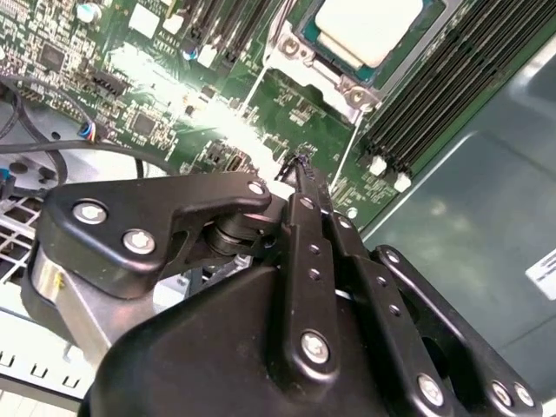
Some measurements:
The camera depth at pixel (178,332) is 6.2 centimetres.
The camera's distance to pixel (395,178) is greater than its distance to pixel (551,127) by 4.9 centimetres.
From the viewpoint of this photo, pixel (366,212) is 24.3 centimetres away.
The camera's distance to pixel (16,36) comes out to 18.5 centimetres.
Pixel (102,337) is at a depth of 6.3 centimetres.
Relative to the camera, pixel (156,149) sits at a depth of 22.0 centimetres.
The real-world distance between pixel (178,332) and pixel (16,36) is approximately 20.9 centimetres.
